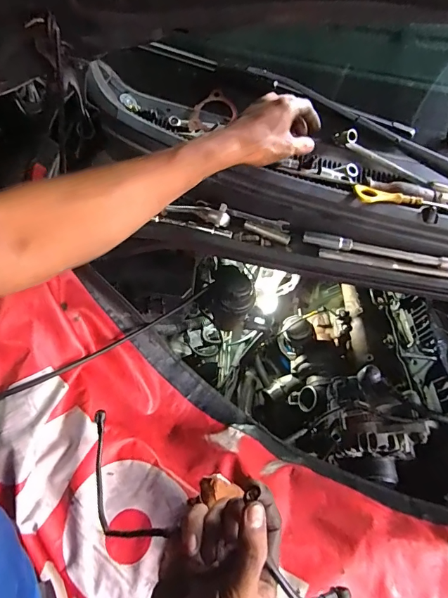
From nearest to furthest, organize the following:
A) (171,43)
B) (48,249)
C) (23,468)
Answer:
(48,249) → (23,468) → (171,43)

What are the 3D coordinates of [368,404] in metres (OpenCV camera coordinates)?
(0.245, 0.173, 0.704)

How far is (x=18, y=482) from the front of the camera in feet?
1.677

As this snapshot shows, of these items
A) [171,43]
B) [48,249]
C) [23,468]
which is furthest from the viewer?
[171,43]

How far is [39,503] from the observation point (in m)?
0.525

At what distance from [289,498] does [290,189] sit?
417 mm

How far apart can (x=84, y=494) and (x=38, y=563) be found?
0.098 m

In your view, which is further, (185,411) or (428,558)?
(185,411)

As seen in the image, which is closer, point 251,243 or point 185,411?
point 251,243

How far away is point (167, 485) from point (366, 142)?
0.554 meters

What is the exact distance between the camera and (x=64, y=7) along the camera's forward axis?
328 mm

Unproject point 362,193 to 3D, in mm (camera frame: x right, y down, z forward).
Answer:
(183, -144, 520)

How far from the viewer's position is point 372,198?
1.679 feet

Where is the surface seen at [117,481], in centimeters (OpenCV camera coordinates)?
(-14.0, 23.1, 53.7)

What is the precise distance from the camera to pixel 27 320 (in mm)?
546

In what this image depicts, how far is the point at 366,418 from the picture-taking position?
2.282 feet

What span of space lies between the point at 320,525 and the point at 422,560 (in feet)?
0.399

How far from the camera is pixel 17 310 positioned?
54.0cm

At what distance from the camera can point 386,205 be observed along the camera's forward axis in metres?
0.522

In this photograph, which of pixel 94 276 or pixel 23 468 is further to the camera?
pixel 94 276

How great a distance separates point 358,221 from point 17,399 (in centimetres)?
51.2

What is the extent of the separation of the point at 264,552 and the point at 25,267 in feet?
0.980

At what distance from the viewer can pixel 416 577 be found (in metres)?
0.509
